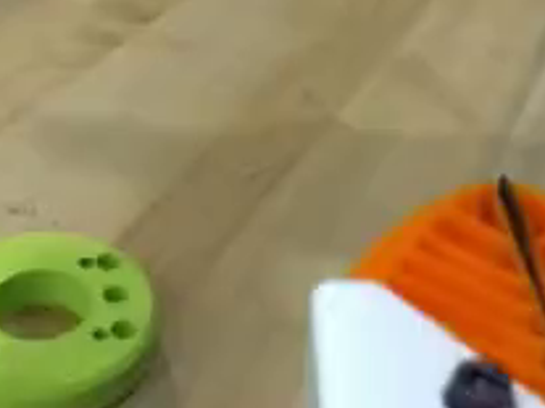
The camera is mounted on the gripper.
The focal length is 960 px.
In this picture, how far from the camera is pixel (88, 251)?
=> About 38.9 centimeters.
What's the camera's distance to pixel (156, 361)?
=> About 37.4 centimeters.
Pixel (275, 9) or pixel (143, 101): which one is nearer the camera?
=> Pixel (143, 101).
